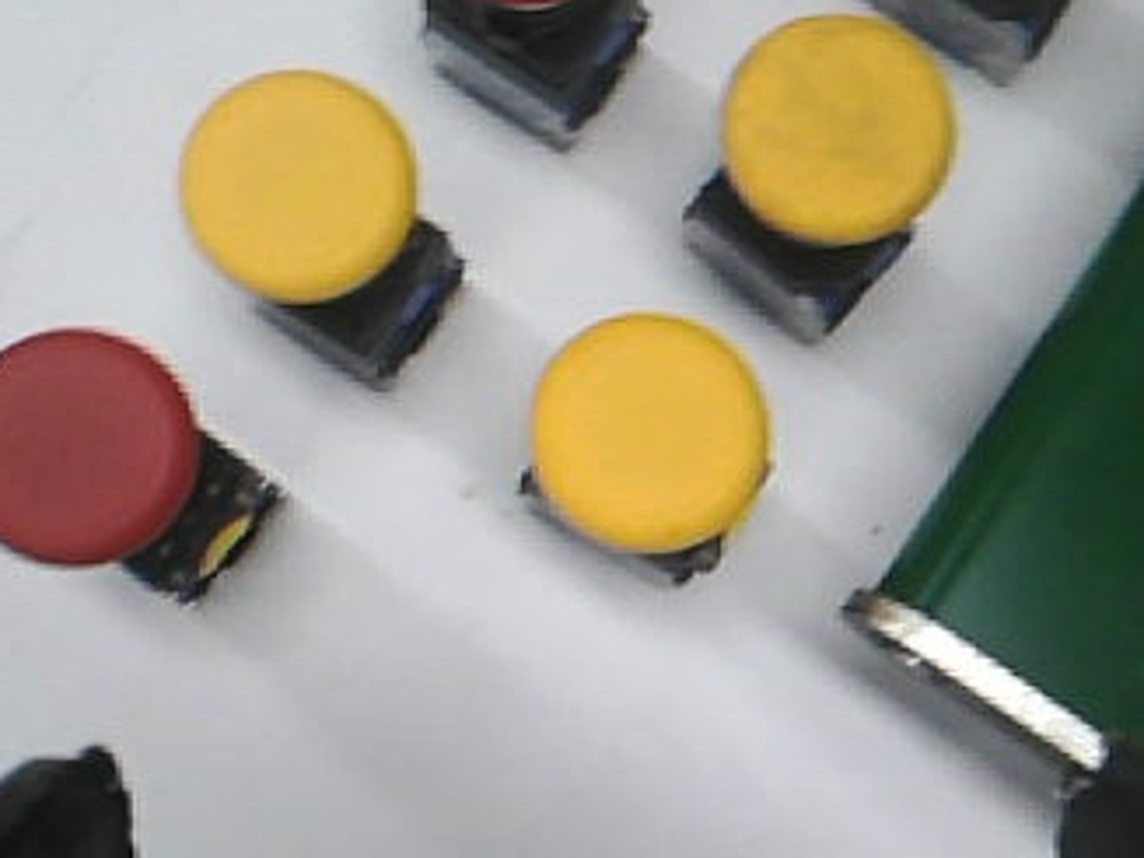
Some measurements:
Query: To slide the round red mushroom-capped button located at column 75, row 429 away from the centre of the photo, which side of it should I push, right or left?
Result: right
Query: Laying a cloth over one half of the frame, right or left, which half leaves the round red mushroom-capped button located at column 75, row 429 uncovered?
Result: right
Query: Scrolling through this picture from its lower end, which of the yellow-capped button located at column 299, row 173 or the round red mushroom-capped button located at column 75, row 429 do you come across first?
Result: the round red mushroom-capped button
